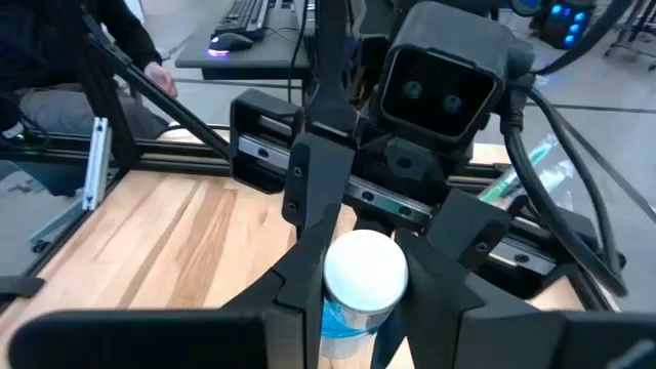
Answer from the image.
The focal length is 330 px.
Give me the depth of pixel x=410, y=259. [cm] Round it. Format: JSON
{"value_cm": 8}

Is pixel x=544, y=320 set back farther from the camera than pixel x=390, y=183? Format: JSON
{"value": false}

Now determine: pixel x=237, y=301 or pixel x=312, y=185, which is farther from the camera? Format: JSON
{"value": "pixel x=312, y=185"}

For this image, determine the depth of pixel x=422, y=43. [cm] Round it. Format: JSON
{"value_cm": 13}

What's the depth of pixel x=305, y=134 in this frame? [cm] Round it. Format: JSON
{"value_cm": 15}

